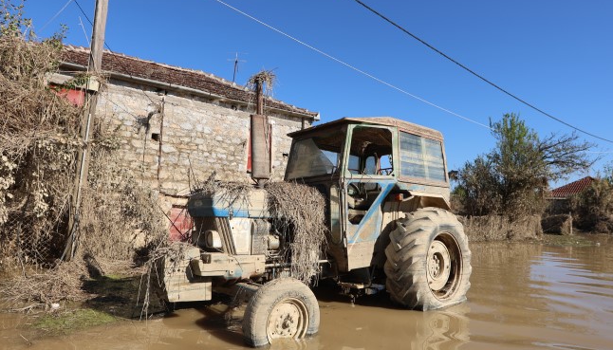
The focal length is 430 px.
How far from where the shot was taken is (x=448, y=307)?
5.53 m

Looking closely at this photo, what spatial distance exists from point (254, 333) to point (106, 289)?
10.5ft

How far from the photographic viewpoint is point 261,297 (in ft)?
12.4

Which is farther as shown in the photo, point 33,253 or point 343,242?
point 33,253

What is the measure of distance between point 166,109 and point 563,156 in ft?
60.9

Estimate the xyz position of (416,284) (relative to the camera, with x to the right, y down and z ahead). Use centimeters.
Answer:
(127, 127, 505)

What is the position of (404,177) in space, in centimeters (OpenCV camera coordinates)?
(127, 4, 560)

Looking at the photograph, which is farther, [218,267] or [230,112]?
[230,112]

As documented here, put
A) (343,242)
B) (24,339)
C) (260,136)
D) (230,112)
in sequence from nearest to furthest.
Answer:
(24,339) < (343,242) < (260,136) < (230,112)

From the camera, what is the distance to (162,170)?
10.7 m

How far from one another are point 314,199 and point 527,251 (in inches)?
417

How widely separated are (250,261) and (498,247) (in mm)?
12558

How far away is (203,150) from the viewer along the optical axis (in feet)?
37.5

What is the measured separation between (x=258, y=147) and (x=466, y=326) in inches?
128

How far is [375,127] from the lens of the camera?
5.50 meters

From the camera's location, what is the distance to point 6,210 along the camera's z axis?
5.10 meters

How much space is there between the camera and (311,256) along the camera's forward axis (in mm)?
4728

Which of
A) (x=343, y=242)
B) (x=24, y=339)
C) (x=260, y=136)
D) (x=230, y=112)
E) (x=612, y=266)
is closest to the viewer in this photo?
(x=24, y=339)

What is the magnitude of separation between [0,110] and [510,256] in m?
11.5

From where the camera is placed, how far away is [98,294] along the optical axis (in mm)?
5636

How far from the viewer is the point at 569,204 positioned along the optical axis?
1072 inches

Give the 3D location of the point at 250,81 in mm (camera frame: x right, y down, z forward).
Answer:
(-1188, -1980, 9138)
